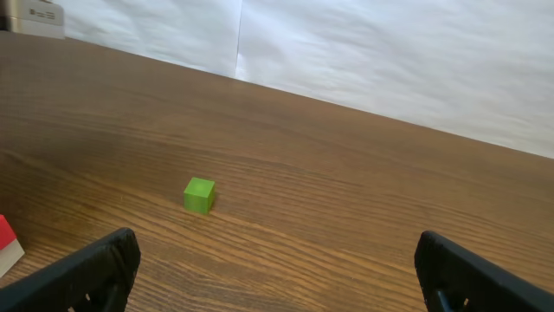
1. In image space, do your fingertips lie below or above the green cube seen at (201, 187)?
Below
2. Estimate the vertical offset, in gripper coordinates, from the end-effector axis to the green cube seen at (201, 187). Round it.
Down: 0.10 metres
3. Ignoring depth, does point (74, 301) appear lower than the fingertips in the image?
Yes
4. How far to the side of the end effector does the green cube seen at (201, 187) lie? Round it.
Left: 0.09 metres
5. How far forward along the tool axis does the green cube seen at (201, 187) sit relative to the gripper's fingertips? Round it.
0.19 metres
